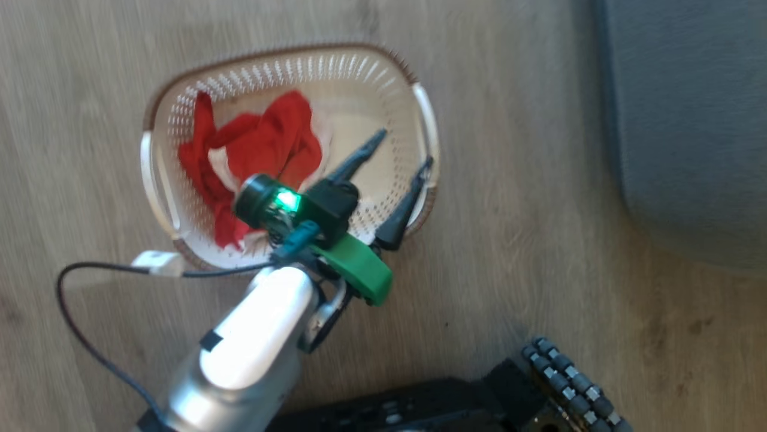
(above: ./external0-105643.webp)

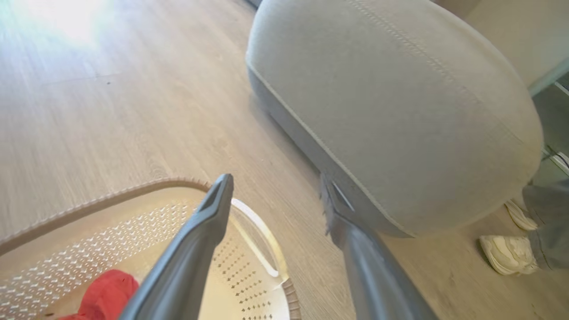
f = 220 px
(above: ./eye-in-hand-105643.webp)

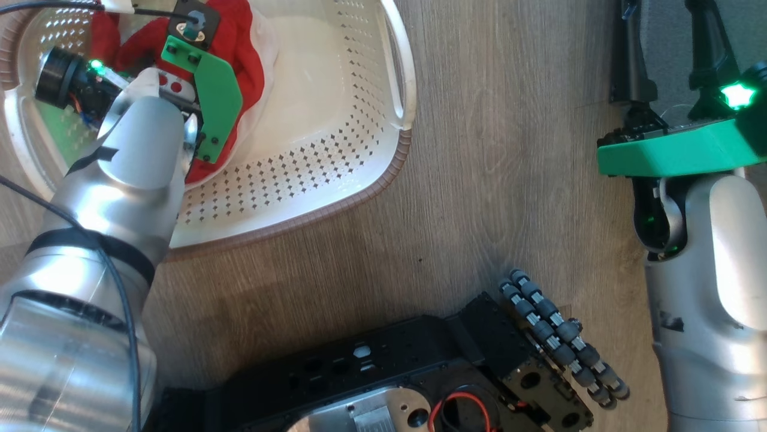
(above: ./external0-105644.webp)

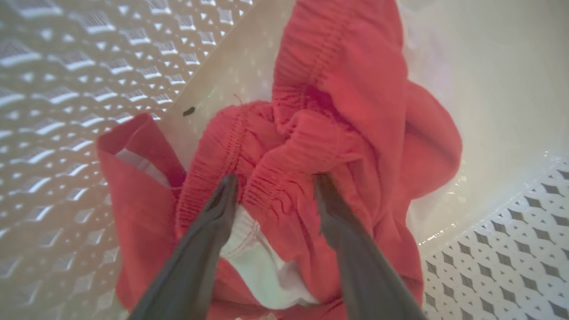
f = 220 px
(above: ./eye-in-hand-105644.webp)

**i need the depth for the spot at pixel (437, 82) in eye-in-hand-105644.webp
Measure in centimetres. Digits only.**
12.6

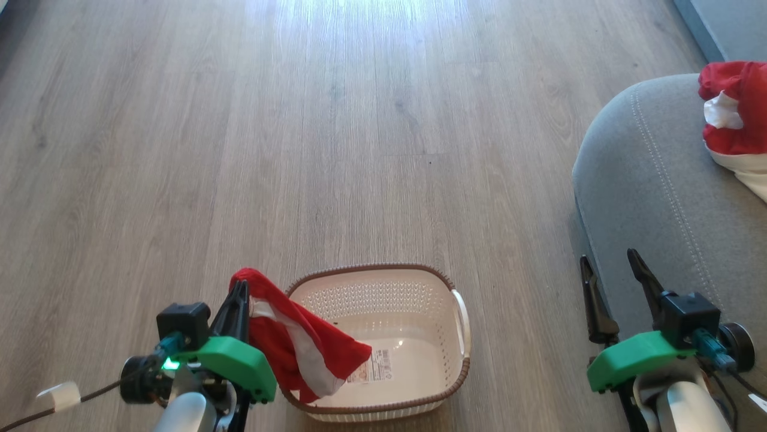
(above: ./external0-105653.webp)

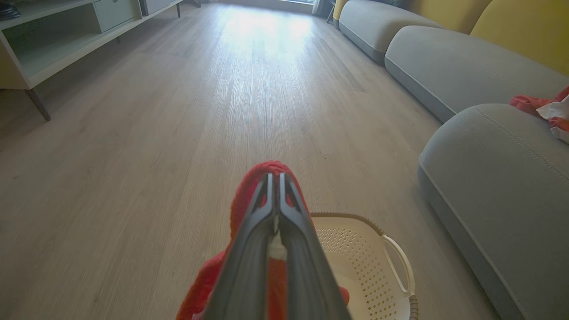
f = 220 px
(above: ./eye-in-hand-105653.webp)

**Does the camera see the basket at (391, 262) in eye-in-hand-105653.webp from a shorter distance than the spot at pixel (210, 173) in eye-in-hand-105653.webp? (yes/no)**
yes

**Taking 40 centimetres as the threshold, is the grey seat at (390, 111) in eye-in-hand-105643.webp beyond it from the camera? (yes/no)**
no

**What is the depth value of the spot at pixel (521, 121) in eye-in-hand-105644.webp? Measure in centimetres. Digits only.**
12.9

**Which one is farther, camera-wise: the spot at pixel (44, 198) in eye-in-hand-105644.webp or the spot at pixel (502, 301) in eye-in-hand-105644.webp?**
spot at pixel (44, 198) in eye-in-hand-105644.webp

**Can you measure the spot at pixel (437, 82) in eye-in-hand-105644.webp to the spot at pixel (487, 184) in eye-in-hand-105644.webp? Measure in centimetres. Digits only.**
8.4

